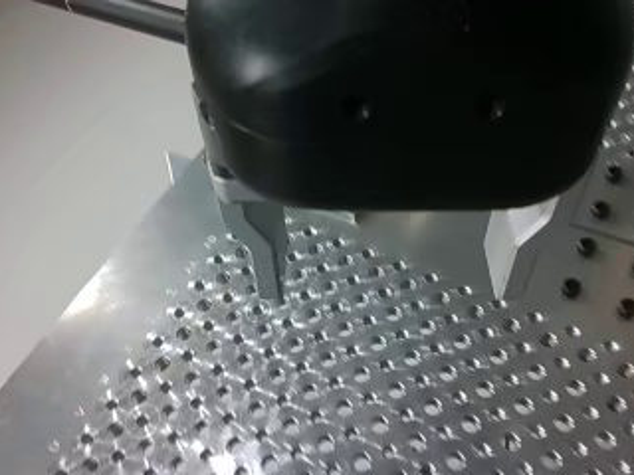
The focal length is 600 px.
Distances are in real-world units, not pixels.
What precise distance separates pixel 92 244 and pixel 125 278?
0.266 feet

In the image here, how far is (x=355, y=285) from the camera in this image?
345mm

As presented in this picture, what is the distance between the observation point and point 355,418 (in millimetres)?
301

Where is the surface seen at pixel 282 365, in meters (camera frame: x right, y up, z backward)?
(-0.019, -0.069, -0.322)

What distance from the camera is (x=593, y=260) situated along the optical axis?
1.104ft

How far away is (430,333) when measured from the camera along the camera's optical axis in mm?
323

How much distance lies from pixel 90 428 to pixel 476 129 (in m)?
0.294

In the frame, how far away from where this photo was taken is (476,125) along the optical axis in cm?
7.9

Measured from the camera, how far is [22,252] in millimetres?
433

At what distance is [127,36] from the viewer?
567mm

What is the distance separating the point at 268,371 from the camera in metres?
0.321

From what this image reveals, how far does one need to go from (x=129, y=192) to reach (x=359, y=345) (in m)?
0.226

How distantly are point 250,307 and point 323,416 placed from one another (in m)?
0.077

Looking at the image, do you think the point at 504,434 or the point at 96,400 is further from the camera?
the point at 96,400

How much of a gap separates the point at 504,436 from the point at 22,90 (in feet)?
1.574

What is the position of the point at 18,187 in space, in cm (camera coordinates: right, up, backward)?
(-22.5, 3.8, -47.1)

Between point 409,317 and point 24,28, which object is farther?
point 24,28

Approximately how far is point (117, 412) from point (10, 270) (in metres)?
0.167

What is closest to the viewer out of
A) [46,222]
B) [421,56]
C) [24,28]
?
[421,56]

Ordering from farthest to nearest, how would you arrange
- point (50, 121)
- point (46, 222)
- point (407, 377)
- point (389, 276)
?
point (50, 121)
point (46, 222)
point (389, 276)
point (407, 377)

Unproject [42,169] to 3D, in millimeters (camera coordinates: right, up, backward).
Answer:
(-211, 52, -479)

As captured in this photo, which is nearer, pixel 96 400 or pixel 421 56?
pixel 421 56

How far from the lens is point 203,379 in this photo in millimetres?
322
